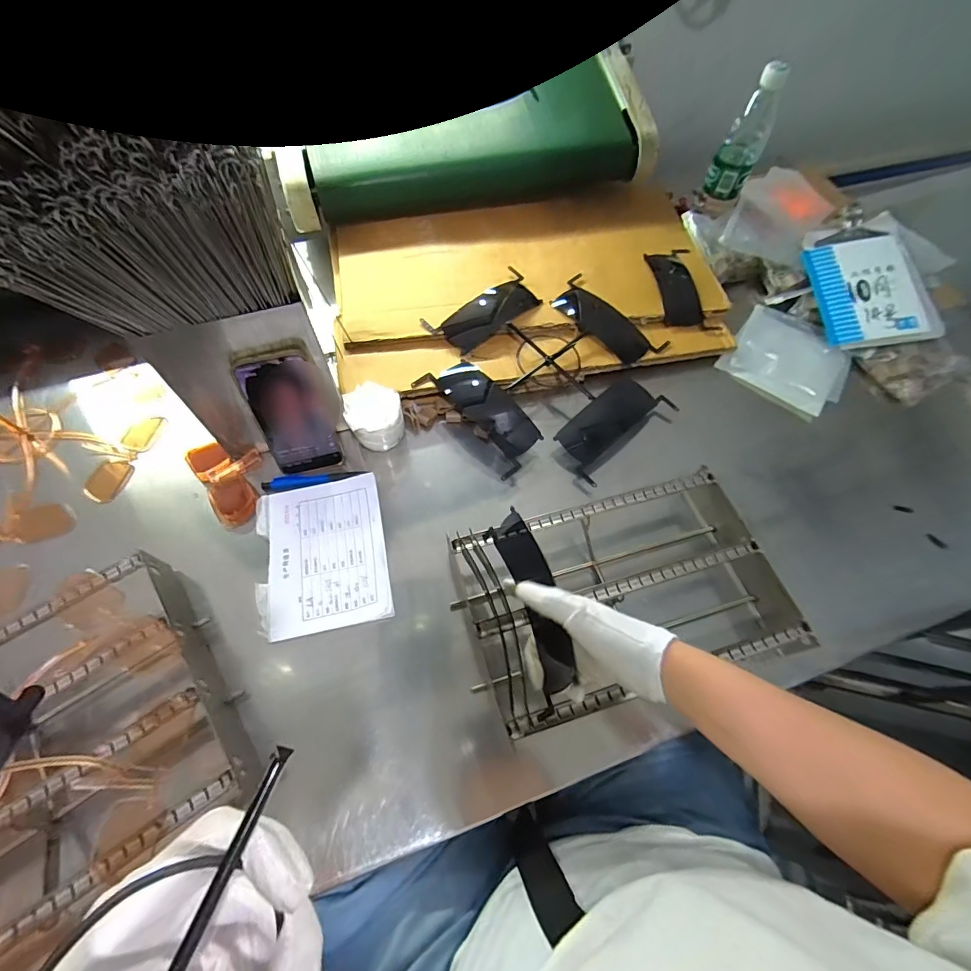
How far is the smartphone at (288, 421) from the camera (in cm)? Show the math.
Edges: (271, 356), (324, 469)
Real size across the line of sight: about 14.0 cm
Size in pixels = sqrt((324 - 271)^2 + (469 - 356)^2) = 125 px
Focal length: about 460 px
Depth = focal length * real size / size in pixels = 460 * 14.0 / 125 = 51.5 cm
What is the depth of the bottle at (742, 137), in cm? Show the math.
Edges: (788, 64), (705, 212)
Real size across the line of sight: about 26.5 cm
Size in pixels = sqrt((788 - 705)^2 + (212 - 64)^2) = 170 px
Depth = focal length * real size / size in pixels = 460 * 26.5 / 170 = 71.7 cm
